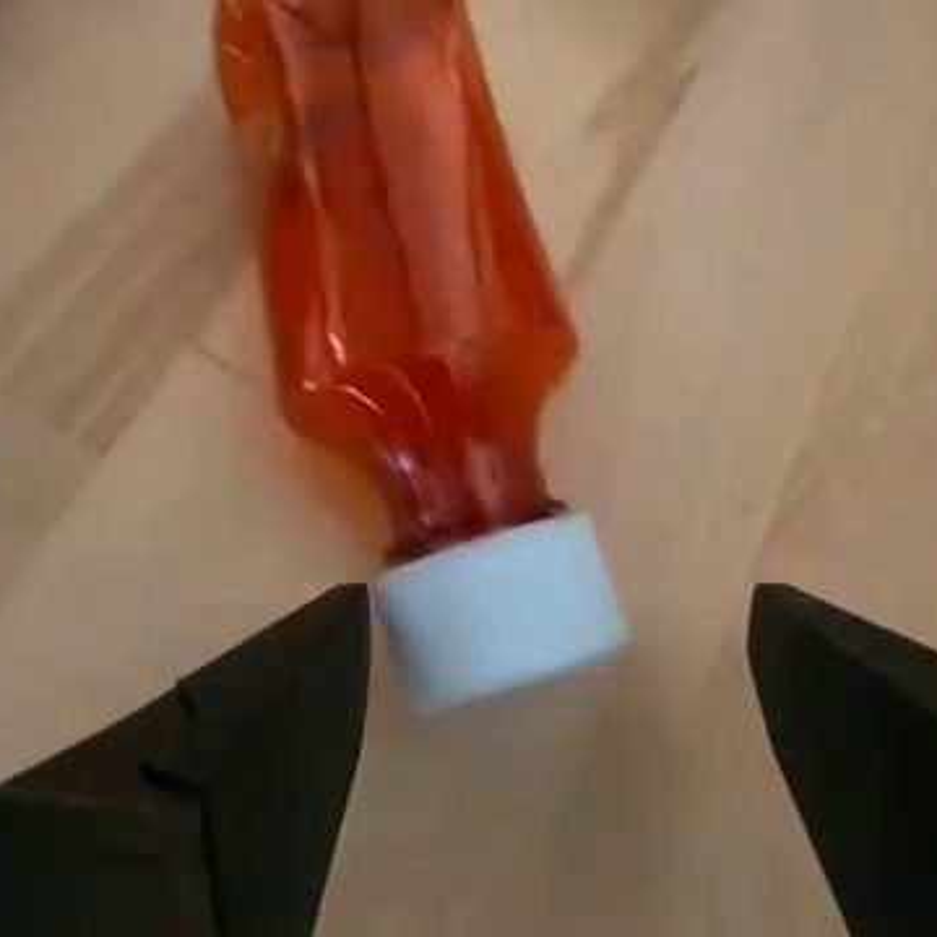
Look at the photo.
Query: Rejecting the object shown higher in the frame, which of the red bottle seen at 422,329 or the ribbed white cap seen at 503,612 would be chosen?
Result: the ribbed white cap
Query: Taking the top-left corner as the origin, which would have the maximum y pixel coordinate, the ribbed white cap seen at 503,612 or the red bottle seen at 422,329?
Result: the ribbed white cap
